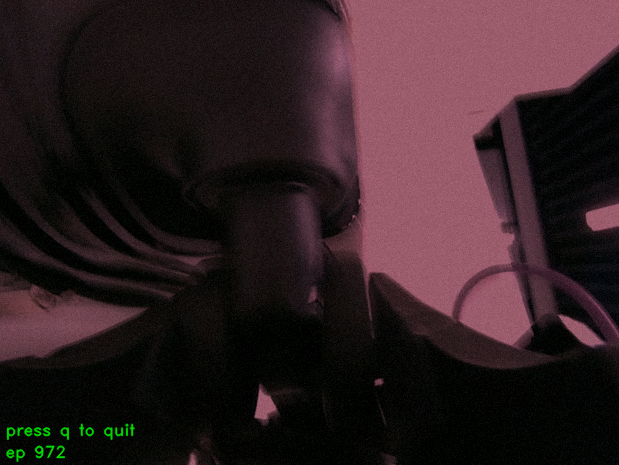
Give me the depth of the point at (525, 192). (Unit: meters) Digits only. 1.591
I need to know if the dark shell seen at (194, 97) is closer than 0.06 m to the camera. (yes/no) no
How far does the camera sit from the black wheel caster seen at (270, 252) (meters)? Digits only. 0.096
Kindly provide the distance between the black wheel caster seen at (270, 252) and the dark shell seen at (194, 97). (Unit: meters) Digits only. 0.045
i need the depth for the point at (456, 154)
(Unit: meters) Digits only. 0.844
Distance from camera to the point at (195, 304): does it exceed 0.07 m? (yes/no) yes
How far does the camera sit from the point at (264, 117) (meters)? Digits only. 0.097
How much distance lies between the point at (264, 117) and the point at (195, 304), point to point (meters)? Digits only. 0.054
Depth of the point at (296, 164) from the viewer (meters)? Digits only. 0.097
